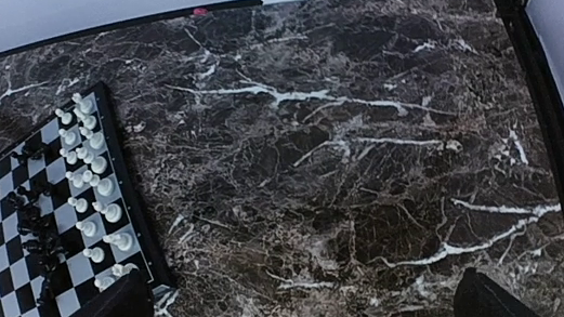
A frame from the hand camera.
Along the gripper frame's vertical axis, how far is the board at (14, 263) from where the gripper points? Down 215 millimeters
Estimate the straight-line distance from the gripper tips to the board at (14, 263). Around 432 millimeters
